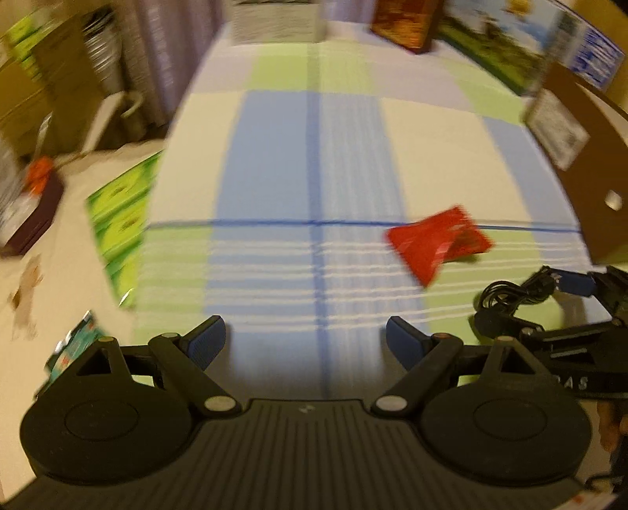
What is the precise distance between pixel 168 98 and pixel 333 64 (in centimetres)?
130.6

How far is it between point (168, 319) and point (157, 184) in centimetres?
11.5

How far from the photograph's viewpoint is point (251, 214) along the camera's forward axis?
0.686 ft

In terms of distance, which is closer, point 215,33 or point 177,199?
point 177,199

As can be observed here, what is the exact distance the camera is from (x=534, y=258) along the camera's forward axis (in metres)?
0.210

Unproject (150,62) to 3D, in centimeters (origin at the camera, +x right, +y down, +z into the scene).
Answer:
(-73.7, -87.9, 103.0)

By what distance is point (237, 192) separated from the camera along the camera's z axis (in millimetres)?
217

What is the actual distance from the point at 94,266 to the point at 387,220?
0.529 m

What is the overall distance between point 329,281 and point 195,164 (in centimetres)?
14.7

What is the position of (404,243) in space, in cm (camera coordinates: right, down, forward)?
(6.8, -0.4, 19.9)

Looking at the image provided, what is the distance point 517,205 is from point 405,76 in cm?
22.3

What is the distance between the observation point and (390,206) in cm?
22.1

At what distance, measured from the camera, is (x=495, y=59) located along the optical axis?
0.358m

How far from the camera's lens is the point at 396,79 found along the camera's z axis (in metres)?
0.322

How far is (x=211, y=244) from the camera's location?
0.196m

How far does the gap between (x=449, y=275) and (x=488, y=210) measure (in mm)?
89

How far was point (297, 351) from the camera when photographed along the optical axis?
0.546 ft

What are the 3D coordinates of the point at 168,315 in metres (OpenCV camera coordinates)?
(-0.088, 0.042, 0.170)

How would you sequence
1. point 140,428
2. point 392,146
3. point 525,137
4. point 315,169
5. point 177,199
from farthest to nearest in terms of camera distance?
point 525,137, point 392,146, point 315,169, point 177,199, point 140,428

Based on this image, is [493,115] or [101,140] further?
[101,140]

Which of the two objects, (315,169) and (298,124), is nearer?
(315,169)

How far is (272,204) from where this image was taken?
0.214 metres

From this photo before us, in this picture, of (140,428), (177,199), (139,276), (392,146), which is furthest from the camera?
(392,146)
